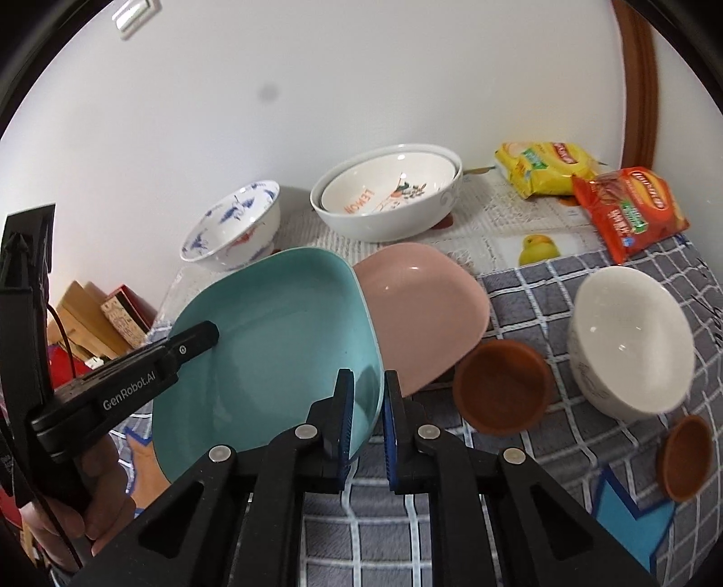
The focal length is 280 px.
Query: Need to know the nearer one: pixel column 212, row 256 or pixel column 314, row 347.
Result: pixel column 314, row 347
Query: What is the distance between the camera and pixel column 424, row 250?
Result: about 10.4 inches
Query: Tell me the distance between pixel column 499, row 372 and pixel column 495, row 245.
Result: about 6.1 inches
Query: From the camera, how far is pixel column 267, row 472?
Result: about 2.2 inches
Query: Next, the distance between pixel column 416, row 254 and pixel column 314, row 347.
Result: about 6.3 inches
